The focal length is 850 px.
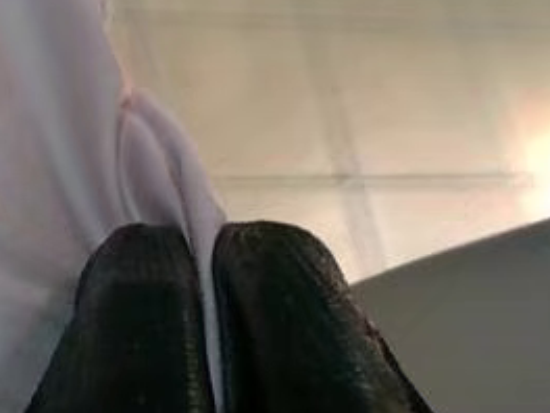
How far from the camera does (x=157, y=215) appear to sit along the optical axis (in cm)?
9.2

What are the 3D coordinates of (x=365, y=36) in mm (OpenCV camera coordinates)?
(98, -189, 966)

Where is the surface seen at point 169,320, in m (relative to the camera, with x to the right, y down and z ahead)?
(-0.009, 0.010, 0.072)

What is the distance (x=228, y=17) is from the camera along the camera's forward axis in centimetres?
91.3

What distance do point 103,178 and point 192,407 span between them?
0.044 m

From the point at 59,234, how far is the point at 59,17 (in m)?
0.033

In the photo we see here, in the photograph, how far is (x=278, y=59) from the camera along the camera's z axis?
917 mm

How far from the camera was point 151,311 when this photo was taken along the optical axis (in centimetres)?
7.3

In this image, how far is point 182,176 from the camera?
0.095 metres

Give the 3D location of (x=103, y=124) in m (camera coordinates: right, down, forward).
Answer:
(-0.022, -0.010, 0.105)

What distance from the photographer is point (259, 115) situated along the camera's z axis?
2.906ft

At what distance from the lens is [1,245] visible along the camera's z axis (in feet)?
0.324

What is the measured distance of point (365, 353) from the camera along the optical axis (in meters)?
0.070

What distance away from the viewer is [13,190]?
0.336ft

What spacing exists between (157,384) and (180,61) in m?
0.831
